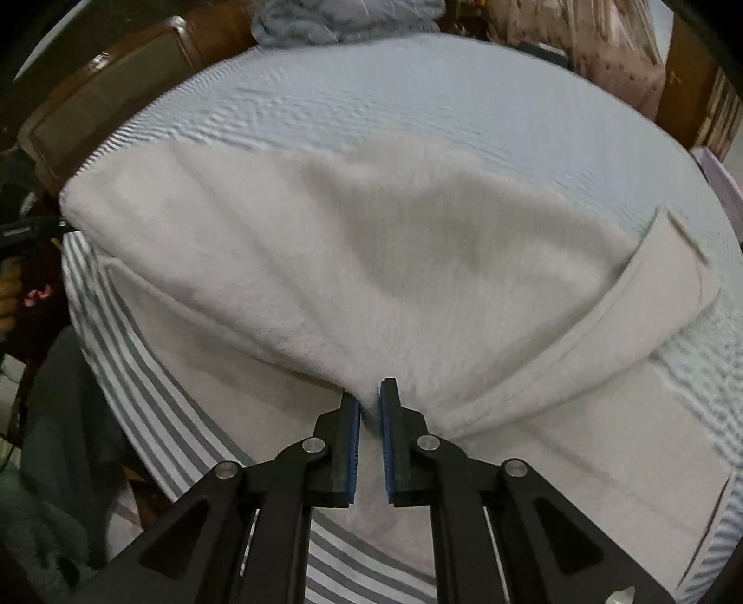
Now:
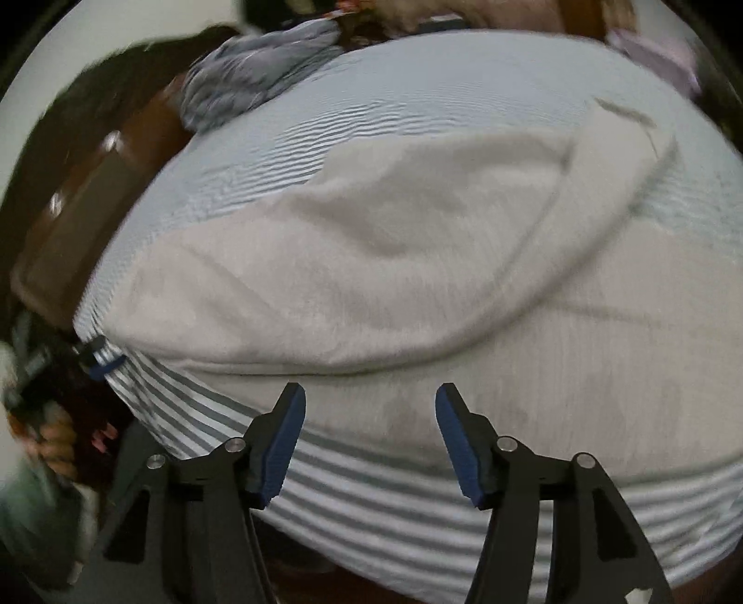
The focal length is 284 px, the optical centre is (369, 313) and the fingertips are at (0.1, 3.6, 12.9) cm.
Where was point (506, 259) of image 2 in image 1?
[509, 358]
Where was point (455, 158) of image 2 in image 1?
[505, 207]
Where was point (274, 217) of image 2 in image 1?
[283, 174]
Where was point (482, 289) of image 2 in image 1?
[468, 382]
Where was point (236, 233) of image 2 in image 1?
[240, 172]
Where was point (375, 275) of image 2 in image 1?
[358, 305]
